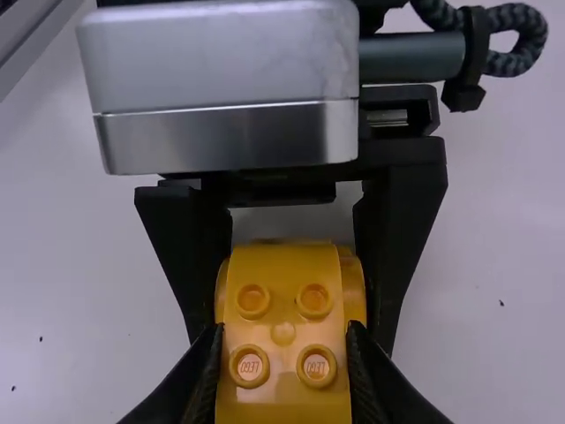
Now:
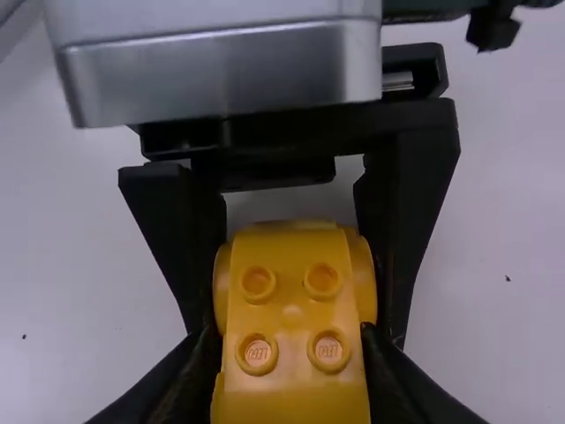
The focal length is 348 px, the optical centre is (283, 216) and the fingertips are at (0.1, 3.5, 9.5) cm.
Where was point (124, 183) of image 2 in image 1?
[139, 200]
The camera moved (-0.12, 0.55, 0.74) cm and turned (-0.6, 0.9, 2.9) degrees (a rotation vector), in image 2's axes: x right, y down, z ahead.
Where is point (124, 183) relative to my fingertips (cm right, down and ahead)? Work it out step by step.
In image 1: (139, 200)
Lens distortion: small
Corrected for the turn = (139, 200) rotated by (0.6, -0.9, -2.9) degrees = (132, 204)
Disparity in y = 204 - 183 = 21 px
Pixels from centre = 204 - 216 = -12 px
Depth = (focal length · move down - pixels from centre · move ahead) / disparity = (348 · 0.55 - (-12) · 0.74) / 21 = (191.4 - (-8.88)) / 21 = 200.28 / 21 = 9.5 cm
Right of the camera = (x - centre x) · depth / focal length = (124 - 283) · 9.5 / 348 = -4.3 cm
Down from the camera = (y - centre y) · depth / focal length = (183 - 216) · 9.5 / 348 = -0.9 cm
From the fingertips = (right, down, depth) - fingertips = (-4.3, -0.9, 9.5) - (0.1, 3.5, 9.5) = (-4.4, -4.4, 0.0) cm
Would closing now pinch that exact spot? no
